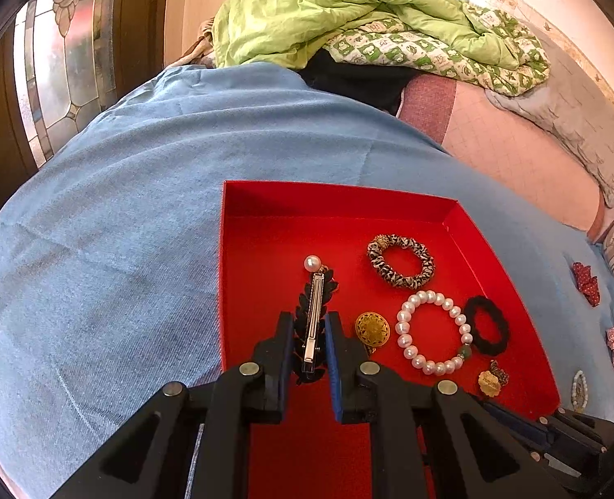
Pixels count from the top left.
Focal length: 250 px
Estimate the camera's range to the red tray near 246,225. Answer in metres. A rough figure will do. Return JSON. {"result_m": 0.19}
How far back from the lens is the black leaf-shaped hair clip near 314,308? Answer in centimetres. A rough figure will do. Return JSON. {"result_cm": 12}
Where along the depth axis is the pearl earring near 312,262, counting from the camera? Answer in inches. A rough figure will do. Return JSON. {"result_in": 7}
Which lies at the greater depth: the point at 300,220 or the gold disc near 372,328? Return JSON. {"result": "point at 300,220"}
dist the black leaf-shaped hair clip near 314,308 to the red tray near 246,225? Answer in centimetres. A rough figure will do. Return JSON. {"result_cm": 10}
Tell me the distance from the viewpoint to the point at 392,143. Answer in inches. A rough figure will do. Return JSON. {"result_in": 14}
